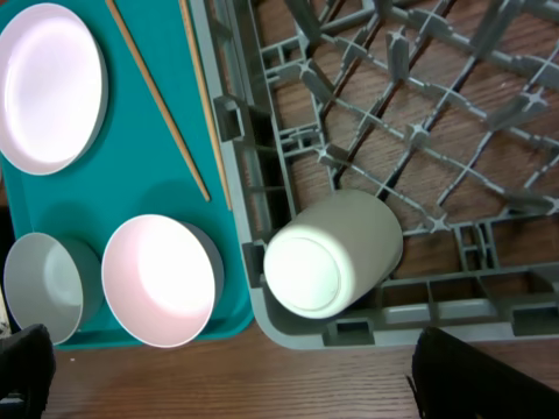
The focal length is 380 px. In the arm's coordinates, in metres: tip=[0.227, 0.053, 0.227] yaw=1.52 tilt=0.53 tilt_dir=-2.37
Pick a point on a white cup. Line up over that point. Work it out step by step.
White cup: at (334, 250)
Spot straight below the gripper: (319, 257)
Gap right in the picture: about 0.008 m
Gap up in the picture: about 0.004 m
Picture right, in the arm's axes = (cos(yaw), sin(yaw)) = (cos(1.52), sin(1.52)) = (0.051, 0.999)
Picture up, in the arm's axes = (-sin(yaw), cos(yaw)) = (-0.999, 0.051)
Move = gap right * picture right + gap up * picture up = 0.008 * (0.051, 0.999) + 0.004 * (-0.999, 0.051) = (-0.004, 0.008) m
New position = tip + move = (0.227, 0.053) + (-0.004, 0.008) = (0.223, 0.061) m
Distance to move = sqrt((-0.004)^2 + 0.008^2) = 0.009 m
Lined up already (within 0.02 m)? 0.009 < 0.02, so yes
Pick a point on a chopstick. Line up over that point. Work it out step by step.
Chopstick: at (197, 179)
Spot straight below the gripper: (319, 257)
Gap right in the picture: about -0.137 m
Gap up in the picture: about 0.041 m
Picture right, in the arm's axes = (cos(yaw), sin(yaw)) = (cos(1.52), sin(1.52)) = (0.051, 0.999)
Picture up, in the arm's axes = (-sin(yaw), cos(yaw)) = (-0.999, 0.051)
Move = gap right * picture right + gap up * picture up = -0.137 * (0.051, 0.999) + 0.041 * (-0.999, 0.051) = (-0.048, -0.135) m
New position = tip + move = (0.227, 0.053) + (-0.048, -0.135) = (0.179, -0.082) m
Distance to move = sqrt((-0.048)^2 + (-0.135)^2) = 0.143 m
Lined up already (within 0.02 m)? 0.143 >= 0.02, so no
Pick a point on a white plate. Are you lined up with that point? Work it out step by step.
White plate: at (47, 86)
Spot straight below the gripper: (319, 257)
Gap right in the picture: about -0.336 m
Gap up in the picture: about 0.147 m
Picture right, in the arm's axes = (cos(yaw), sin(yaw)) = (cos(1.52), sin(1.52)) = (0.051, 0.999)
Picture up, in the arm's axes = (-sin(yaw), cos(yaw)) = (-0.999, 0.051)
Move = gap right * picture right + gap up * picture up = -0.336 * (0.051, 0.999) + 0.147 * (-0.999, 0.051) = (-0.164, -0.328) m
New position = tip + move = (0.227, 0.053) + (-0.164, -0.328) = (0.063, -0.275) m
Distance to move = sqrt((-0.164)^2 + (-0.328)^2) = 0.367 m
Lined up (within 0.02 m)? 0.367 >= 0.02, so no
